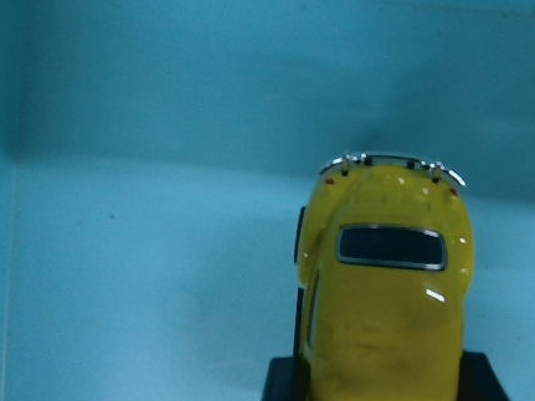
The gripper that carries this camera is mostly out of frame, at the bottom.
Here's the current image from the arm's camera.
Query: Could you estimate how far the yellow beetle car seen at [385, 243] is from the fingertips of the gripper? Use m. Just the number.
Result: 0.046
